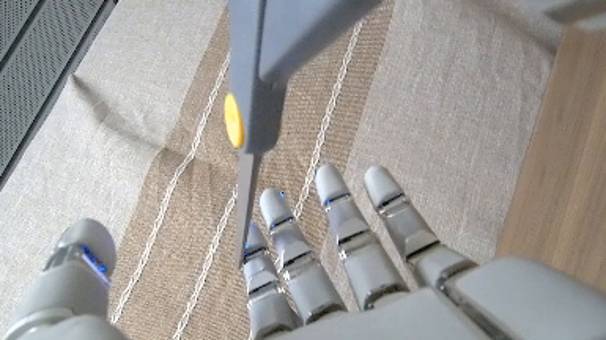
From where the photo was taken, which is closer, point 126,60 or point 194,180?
point 194,180

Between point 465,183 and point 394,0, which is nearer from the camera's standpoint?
point 465,183

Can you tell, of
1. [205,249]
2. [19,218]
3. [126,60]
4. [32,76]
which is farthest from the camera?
[32,76]

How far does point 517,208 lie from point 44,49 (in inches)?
62.40

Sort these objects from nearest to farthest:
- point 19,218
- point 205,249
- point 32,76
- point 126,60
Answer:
point 205,249 → point 19,218 → point 126,60 → point 32,76

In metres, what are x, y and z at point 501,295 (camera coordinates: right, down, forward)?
(0.038, 0.022, 0.067)

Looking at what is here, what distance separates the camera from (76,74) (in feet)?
2.380

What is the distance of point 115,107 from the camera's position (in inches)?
26.76

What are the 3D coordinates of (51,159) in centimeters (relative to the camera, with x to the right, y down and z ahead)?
(-47.7, -1.7, 64.5)

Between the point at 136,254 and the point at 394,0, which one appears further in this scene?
the point at 394,0

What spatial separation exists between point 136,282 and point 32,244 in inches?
8.60

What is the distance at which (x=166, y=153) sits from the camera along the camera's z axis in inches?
24.39

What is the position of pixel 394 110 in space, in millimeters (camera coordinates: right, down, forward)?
(148, -85, 606)

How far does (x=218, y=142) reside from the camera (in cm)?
62.4

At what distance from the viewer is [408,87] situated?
61.7 cm

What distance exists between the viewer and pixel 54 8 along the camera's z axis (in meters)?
1.344

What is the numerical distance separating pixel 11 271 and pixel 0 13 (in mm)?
1017

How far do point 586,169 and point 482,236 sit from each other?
18.9 cm

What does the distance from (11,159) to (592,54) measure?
5.505 ft

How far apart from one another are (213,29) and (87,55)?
0.893 ft

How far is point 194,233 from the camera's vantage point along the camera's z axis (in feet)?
1.813

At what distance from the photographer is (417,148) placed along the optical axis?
22.70 inches

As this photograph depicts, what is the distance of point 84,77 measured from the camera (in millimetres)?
719
